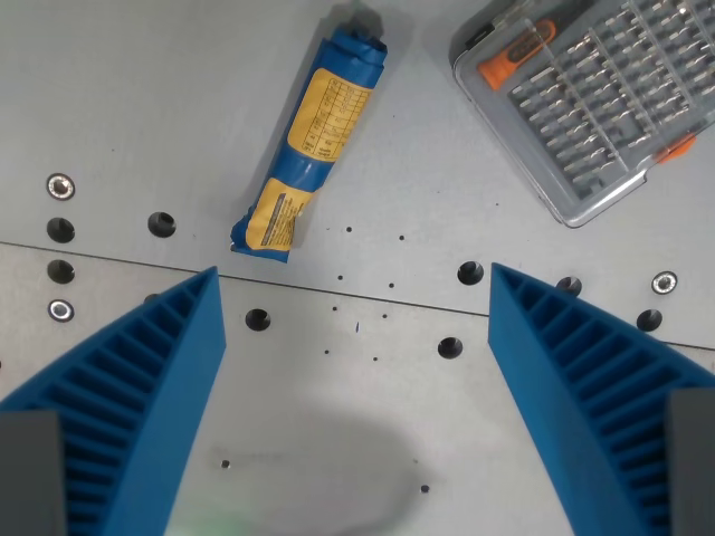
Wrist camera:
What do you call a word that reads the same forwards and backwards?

A palindrome

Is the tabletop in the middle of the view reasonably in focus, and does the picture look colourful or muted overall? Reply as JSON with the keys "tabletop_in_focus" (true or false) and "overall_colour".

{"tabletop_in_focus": true, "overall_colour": "muted"}

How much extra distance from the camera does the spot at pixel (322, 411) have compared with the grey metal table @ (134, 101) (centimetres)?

Around 10.6 centimeters

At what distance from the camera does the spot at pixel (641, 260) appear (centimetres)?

Around 46.8 centimeters

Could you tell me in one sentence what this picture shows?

Two blue ribbed gripper fingers reach over a grey surface with holes in it, where a rolled-up blue packet with yellow labels lies near a clear case of screwdriver bits.

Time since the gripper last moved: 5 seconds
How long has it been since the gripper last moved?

The gripper last moved 5 seconds ago.

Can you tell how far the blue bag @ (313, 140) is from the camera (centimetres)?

Around 39.2 centimeters

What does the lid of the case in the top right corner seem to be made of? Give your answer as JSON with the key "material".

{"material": "clear plastic"}

